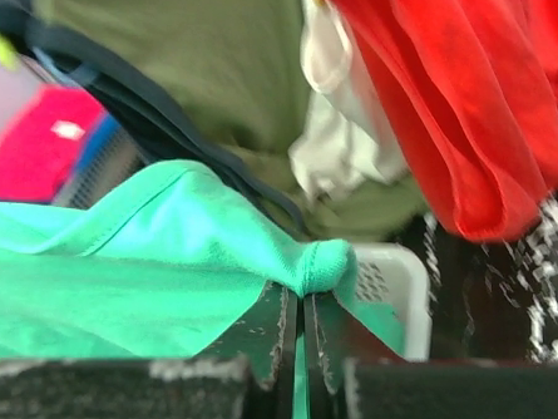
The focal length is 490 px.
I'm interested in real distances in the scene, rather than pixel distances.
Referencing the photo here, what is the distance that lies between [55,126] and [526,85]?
0.772m

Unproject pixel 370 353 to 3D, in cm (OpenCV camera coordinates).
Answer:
(1.5, 2.4, 8.1)

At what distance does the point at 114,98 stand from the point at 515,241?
401 millimetres

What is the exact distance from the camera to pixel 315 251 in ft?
0.389

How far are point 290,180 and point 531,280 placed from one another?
10.44 inches

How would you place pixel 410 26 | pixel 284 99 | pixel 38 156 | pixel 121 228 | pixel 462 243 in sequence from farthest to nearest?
1. pixel 38 156
2. pixel 284 99
3. pixel 462 243
4. pixel 410 26
5. pixel 121 228

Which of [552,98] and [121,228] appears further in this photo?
[552,98]

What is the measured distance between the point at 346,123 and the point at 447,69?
0.832 feet

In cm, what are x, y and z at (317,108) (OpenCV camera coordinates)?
(4.6, -11.7, 57.0)

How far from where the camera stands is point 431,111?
35.0 centimetres

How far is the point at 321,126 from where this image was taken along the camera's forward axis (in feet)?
1.852

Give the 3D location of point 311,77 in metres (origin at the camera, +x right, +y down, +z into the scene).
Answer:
(0.026, -0.105, 0.390)

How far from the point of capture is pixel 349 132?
0.573 m

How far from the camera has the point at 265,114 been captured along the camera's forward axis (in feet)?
1.711

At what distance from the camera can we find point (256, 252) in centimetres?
12.9

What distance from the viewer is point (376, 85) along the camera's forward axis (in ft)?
1.106

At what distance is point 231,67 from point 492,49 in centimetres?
22.5

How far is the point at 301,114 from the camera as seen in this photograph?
581 millimetres

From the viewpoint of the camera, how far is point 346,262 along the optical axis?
11.7 centimetres

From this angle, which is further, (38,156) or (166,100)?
(38,156)

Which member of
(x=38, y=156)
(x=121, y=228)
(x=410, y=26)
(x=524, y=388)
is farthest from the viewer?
(x=38, y=156)

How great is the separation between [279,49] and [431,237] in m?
0.267

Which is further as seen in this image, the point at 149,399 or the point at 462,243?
the point at 462,243
